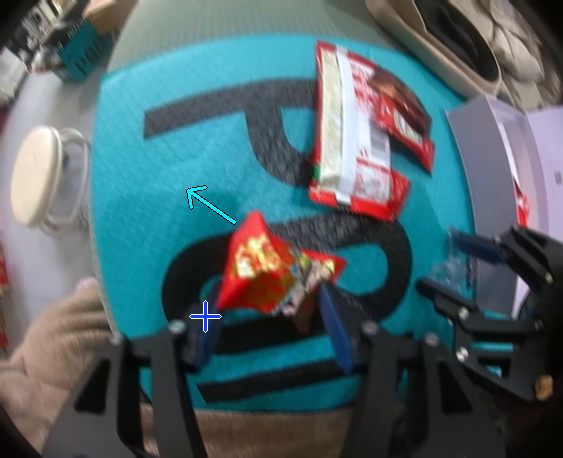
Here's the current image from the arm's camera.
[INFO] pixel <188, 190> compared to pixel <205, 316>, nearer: pixel <205, 316>
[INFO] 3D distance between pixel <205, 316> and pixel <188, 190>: 8 cm
